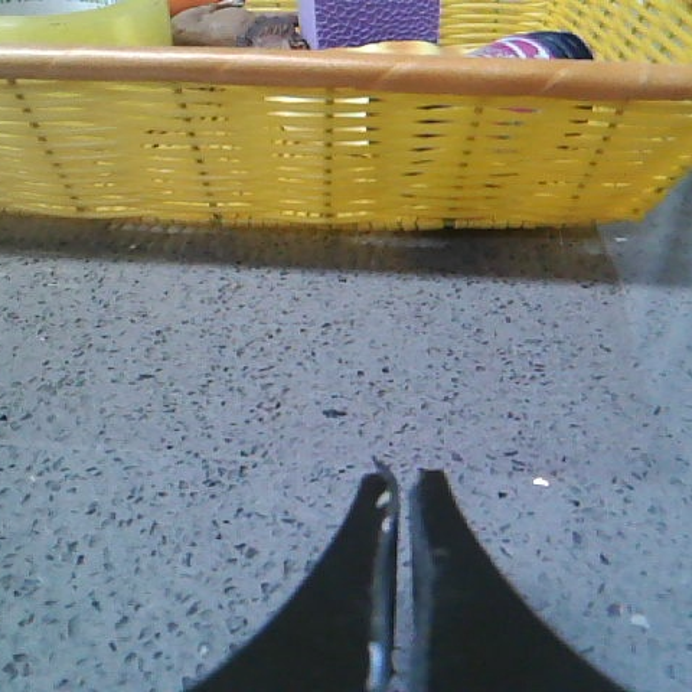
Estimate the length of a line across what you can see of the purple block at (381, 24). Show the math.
Actual span ≈ 6.7 cm
Edge pixels: (300, 24), (438, 24)
Span in the image = 438 - 300 = 138 px
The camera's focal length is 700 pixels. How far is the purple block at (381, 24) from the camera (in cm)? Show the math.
Depth = focal length · actual span / span in the image = 700 · 6.7 / 138 = 34.0 cm
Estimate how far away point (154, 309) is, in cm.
22.6
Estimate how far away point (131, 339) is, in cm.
21.3
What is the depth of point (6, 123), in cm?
20.9
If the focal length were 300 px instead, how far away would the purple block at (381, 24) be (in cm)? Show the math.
Depth = focal length · actual span / span in the image = 300 · 6.7 / 138 = 14.6 cm
